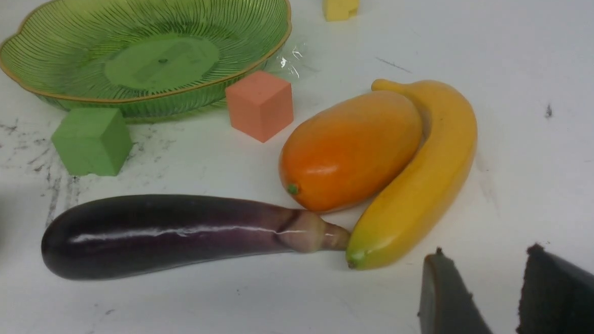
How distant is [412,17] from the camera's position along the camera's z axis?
1.615ft

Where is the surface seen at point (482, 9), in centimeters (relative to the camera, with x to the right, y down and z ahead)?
(20.1, -17.1, 50.0)

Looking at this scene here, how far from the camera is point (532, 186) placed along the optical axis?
30.2 centimetres

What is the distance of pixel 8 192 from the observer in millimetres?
322

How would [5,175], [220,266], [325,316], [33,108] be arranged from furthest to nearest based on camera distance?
[33,108] → [5,175] → [220,266] → [325,316]

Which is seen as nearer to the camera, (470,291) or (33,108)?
(470,291)

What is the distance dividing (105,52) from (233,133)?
187 millimetres

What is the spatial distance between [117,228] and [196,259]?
1.72 inches

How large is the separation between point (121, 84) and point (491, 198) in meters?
0.32

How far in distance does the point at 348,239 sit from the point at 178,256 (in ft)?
0.31

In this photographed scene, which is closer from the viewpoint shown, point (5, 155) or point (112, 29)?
point (5, 155)

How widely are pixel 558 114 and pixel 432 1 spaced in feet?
0.74

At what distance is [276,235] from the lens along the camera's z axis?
24.8 cm

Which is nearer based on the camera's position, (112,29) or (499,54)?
(499,54)

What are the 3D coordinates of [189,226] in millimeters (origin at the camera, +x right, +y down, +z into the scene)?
(-57, 31, 244)

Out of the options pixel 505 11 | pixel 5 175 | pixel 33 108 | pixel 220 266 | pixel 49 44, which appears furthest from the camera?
pixel 505 11

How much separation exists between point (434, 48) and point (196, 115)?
0.23 meters

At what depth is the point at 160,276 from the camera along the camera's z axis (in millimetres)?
264

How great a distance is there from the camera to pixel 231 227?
0.806ft

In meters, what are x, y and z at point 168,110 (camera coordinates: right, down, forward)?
(-0.097, -0.043, 0.354)

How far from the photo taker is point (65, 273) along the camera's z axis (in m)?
0.25

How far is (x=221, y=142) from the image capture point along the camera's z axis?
35.2 centimetres

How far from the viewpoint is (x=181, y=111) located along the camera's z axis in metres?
0.36
